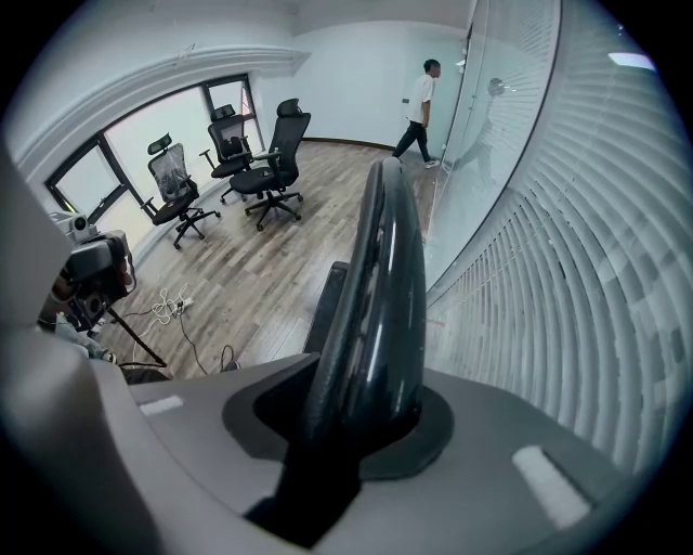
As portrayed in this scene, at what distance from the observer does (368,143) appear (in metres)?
3.06

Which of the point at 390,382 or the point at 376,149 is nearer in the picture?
the point at 390,382

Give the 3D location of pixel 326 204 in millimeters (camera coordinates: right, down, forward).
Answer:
(-170, -859, 1807)

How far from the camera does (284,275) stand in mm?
1278

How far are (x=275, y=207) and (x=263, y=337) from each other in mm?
1526

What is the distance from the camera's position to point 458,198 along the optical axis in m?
0.76

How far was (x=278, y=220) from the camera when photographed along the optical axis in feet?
5.51

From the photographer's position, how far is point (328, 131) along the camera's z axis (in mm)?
3176

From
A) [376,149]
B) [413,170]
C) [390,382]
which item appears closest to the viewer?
[390,382]

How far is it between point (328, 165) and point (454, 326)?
299.7cm

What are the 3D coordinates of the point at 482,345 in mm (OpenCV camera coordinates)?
(304, 145, 272)

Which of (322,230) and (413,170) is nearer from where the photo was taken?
(322,230)

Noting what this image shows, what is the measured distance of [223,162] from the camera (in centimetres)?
173.3

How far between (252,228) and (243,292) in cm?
81.0

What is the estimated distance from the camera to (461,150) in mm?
891

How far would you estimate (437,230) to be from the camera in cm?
110.1

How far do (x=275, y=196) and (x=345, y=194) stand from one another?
851 mm

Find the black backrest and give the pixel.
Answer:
(379,271)
